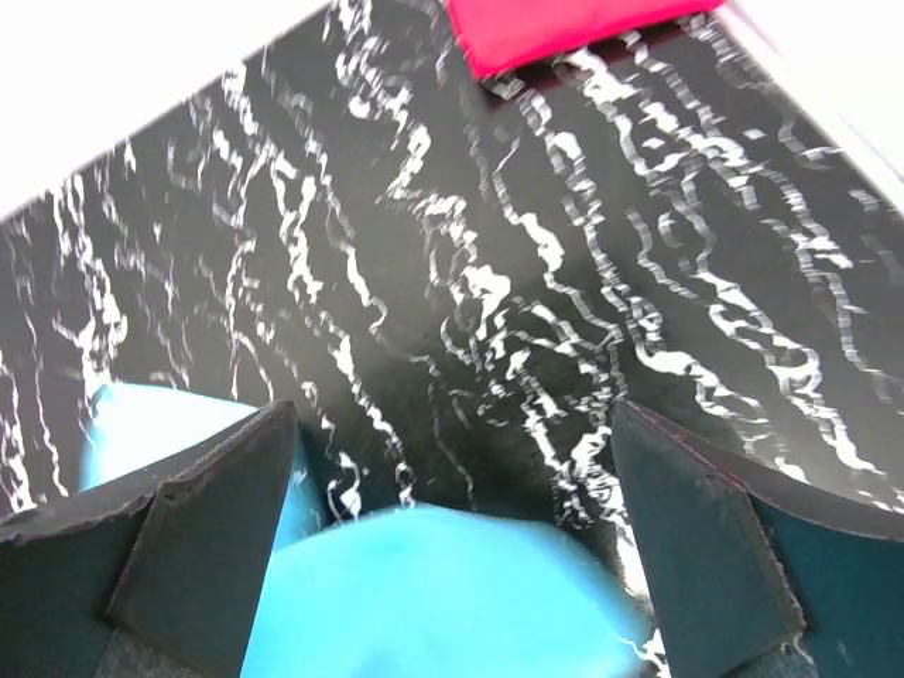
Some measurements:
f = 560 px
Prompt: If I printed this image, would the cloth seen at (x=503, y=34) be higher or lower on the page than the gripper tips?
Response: In the image, the cloth seen at (x=503, y=34) appears higher than the gripper tips.

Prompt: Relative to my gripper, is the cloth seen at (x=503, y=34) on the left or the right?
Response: Easy: right.

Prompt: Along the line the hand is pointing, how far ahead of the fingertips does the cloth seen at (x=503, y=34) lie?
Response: Approximately 38.9 cm.

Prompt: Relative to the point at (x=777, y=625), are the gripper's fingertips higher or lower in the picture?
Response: In the picture, the gripper's fingertips appear higher than the point at (x=777, y=625).

